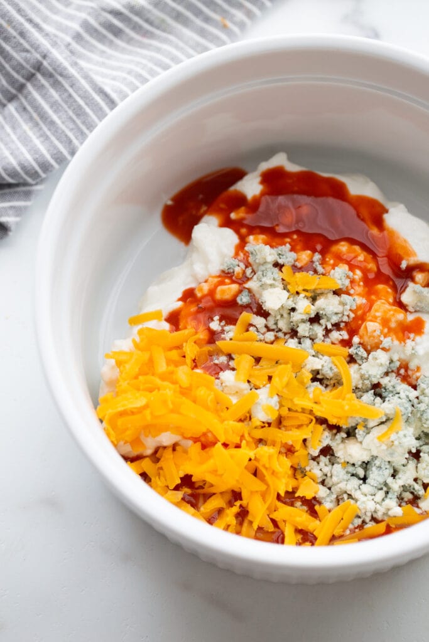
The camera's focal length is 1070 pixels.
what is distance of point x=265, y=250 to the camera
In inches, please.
Approximately 18.0 inches.
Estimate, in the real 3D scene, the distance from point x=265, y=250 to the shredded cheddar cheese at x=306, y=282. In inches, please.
Approximately 0.9 inches.
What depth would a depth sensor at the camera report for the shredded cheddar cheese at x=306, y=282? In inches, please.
Approximately 17.9 inches.
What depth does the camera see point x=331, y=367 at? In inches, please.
Approximately 17.4 inches.
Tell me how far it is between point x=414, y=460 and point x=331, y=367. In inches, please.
Approximately 2.0 inches.
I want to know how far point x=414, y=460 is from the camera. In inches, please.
Approximately 17.4 inches.
